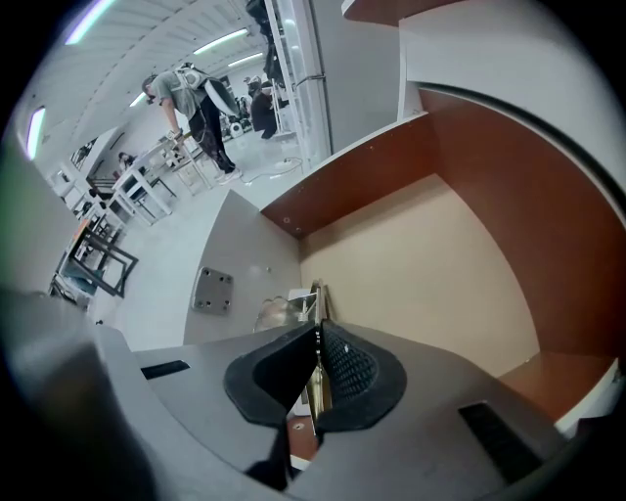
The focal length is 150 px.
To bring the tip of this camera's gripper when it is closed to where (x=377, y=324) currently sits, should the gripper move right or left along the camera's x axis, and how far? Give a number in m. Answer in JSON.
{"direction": "right", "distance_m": 0.070}

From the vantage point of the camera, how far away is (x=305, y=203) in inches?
8.21

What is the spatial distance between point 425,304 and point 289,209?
8.36 inches

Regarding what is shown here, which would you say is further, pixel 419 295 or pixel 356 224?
pixel 356 224

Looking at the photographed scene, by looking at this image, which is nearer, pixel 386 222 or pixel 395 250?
pixel 395 250

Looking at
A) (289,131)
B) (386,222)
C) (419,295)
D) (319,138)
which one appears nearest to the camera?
(419,295)

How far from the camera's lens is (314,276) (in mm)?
220

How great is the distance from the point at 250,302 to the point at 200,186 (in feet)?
7.530

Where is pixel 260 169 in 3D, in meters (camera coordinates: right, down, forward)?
(-0.652, -0.872, 1.450)

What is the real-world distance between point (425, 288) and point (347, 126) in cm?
55.0

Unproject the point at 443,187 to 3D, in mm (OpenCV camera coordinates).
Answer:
(171, -85, 160)

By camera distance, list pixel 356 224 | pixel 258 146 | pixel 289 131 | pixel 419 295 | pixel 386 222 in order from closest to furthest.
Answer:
pixel 419 295 → pixel 386 222 → pixel 356 224 → pixel 289 131 → pixel 258 146

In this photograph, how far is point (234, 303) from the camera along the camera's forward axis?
0.125 m

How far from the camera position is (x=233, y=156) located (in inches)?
76.96

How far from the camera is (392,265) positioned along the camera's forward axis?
0.164m

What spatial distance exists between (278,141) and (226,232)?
6.801 feet

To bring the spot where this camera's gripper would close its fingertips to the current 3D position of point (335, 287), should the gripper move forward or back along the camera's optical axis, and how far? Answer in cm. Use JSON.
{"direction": "forward", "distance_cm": 8.8}

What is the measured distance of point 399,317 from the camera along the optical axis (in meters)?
0.137

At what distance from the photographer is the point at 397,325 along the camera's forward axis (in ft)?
0.442

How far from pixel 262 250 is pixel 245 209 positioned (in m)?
0.063

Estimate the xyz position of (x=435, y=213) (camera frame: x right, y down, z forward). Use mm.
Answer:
(146, -44, 156)

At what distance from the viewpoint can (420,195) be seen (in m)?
0.178

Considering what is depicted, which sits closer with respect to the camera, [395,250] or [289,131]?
[395,250]

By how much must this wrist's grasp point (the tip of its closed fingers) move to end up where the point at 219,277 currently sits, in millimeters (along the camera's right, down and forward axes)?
(-85, -27, 13)

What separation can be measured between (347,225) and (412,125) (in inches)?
6.37

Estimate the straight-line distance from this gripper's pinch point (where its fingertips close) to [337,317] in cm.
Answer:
8.1

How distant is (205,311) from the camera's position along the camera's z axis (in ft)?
0.323
